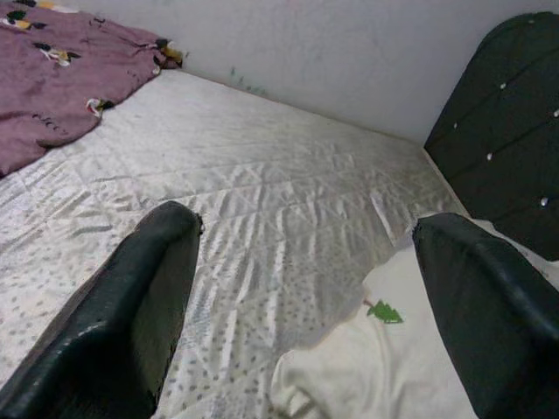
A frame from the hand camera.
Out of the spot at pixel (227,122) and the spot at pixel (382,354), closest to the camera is the spot at pixel (382,354).
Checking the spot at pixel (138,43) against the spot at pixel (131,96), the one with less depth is the spot at pixel (131,96).
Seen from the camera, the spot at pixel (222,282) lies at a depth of 59.8 cm.
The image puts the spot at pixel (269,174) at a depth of 94.2 cm.
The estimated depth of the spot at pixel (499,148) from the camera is 102.9 cm.
